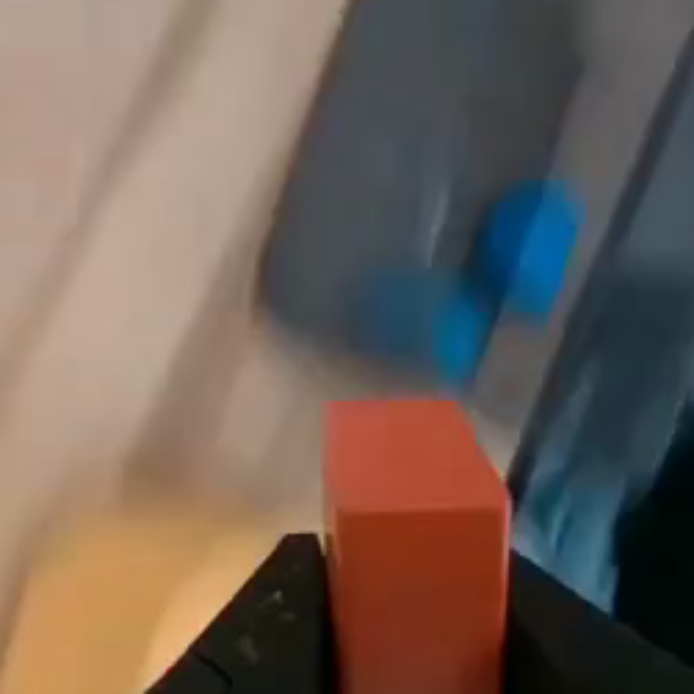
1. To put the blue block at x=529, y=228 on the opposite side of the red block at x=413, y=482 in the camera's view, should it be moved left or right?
left
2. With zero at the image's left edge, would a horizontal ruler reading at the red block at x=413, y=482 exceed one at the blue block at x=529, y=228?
no
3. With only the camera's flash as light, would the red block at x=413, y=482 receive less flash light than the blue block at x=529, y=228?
no
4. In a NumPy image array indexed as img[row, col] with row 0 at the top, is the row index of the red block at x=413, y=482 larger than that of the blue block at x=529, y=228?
yes
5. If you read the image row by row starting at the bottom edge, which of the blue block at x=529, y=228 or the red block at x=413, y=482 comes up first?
the red block
